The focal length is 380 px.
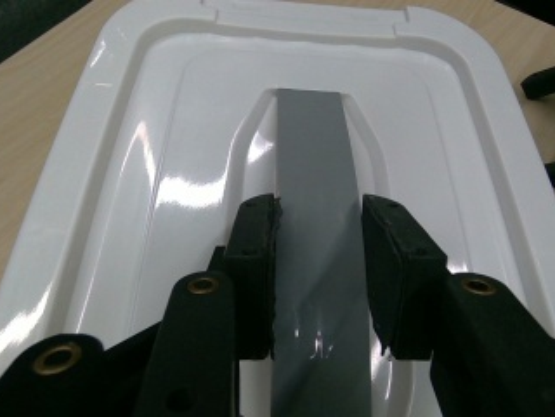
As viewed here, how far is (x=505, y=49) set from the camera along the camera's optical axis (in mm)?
369

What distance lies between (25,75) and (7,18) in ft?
4.361

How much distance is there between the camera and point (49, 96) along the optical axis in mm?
358

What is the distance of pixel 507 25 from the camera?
38.5cm

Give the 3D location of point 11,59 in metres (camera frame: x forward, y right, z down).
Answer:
(0.380, -0.265, -0.148)

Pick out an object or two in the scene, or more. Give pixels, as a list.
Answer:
- glossy lid (162,174)
- grey handle (314,145)

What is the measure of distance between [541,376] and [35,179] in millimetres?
364

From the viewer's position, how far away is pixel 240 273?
0.072m

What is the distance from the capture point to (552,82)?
0.318 meters

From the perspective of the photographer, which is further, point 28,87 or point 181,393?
point 28,87

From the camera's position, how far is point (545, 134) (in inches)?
12.85

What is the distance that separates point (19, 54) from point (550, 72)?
0.502 m

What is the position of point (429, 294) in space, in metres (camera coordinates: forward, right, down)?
(0.072, 0.029, 0.017)

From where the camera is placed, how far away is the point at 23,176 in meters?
0.321

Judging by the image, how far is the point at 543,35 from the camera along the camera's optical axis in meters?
0.377

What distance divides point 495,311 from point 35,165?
363 millimetres
